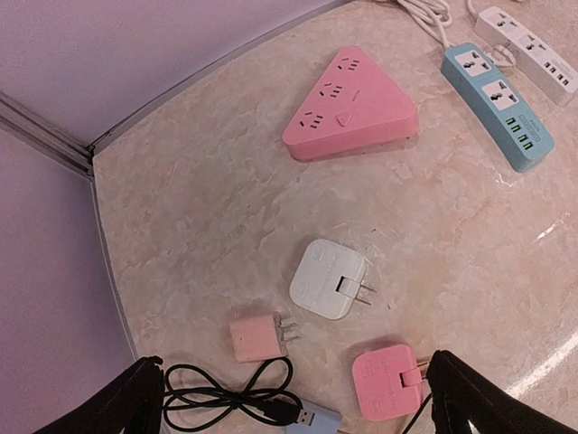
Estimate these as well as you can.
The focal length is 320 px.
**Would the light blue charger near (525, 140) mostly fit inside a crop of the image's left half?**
No

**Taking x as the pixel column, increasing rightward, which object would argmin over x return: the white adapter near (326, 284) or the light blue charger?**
The white adapter

